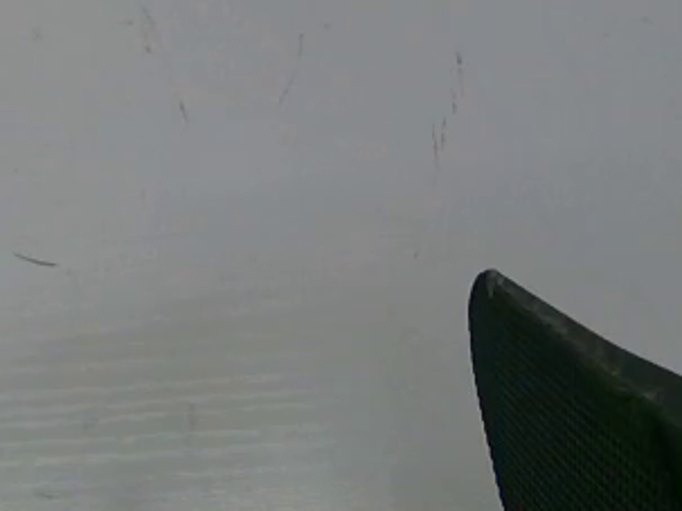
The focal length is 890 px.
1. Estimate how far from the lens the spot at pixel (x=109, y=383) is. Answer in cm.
Relative to the camera, the spot at pixel (x=109, y=383) sits at a depth of 23.6 centimeters.
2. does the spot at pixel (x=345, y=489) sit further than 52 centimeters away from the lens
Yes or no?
No.
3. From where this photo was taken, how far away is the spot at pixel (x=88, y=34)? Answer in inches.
The spot at pixel (x=88, y=34) has a depth from the camera of 11.4 inches.
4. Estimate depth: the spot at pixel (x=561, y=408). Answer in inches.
Relative to the camera, the spot at pixel (x=561, y=408) sits at a depth of 4.3 inches.
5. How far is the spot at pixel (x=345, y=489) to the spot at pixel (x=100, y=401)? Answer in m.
As the crow flies, the spot at pixel (x=345, y=489) to the spot at pixel (x=100, y=401) is 0.068 meters.
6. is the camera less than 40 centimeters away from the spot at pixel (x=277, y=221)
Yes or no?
Yes.
